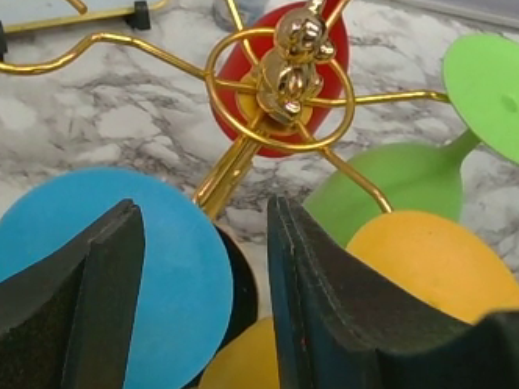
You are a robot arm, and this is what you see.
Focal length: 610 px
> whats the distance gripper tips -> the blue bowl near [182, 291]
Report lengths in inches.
1.8
